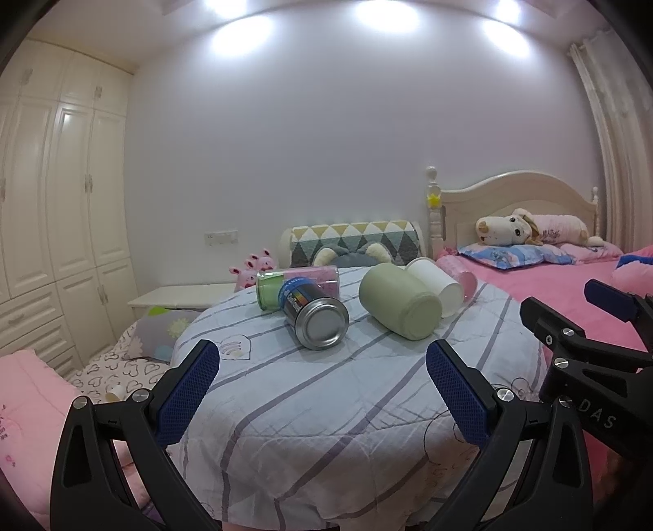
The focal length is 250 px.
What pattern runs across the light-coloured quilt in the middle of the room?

Stripes

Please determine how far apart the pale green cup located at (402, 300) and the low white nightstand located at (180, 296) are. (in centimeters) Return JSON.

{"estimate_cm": 148.4}

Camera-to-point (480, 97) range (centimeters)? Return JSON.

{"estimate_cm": 109.0}

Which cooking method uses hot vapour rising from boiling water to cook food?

Steaming

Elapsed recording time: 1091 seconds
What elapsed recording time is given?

1091 seconds

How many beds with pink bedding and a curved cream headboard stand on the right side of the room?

There is one.

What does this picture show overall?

A bedroom with a cream wardrobe, pink bedding and plush toys, where several cups and a can-shaped container lie on a striped quilt in front of black gripper jaws.

